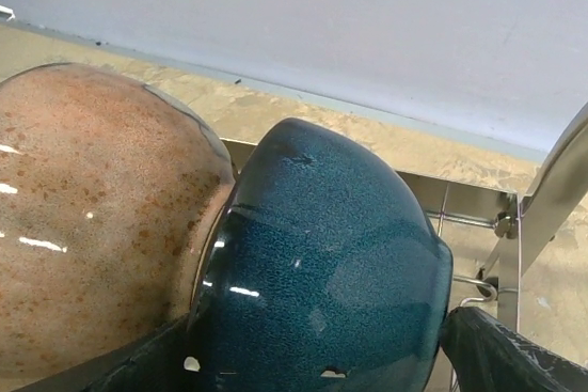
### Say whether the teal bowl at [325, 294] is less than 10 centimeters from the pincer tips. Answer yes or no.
yes

